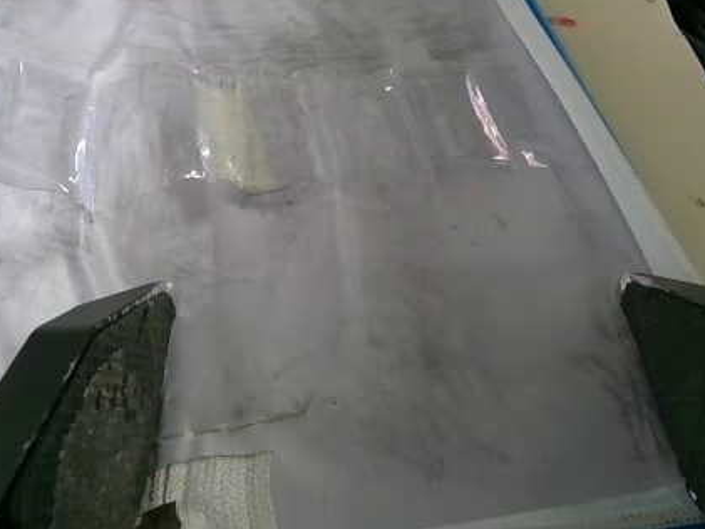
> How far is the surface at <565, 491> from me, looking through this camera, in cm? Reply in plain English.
Along the camera's viewing axis, the surface at <565, 491> is 8.7 cm out.
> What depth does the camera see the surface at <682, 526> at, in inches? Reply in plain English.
The camera is separated from the surface at <682, 526> by 3.3 in.
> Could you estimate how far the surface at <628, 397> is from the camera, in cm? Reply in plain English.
The surface at <628, 397> has a depth from the camera of 9.5 cm.
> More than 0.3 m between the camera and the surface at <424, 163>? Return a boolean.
false
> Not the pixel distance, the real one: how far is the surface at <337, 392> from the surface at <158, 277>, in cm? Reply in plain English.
The estimated distance from the surface at <158, 277> to the surface at <337, 392> is 3.4 cm.
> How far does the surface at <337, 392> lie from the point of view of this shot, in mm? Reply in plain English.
The z-distance from the camera to the surface at <337, 392> is 95 mm.
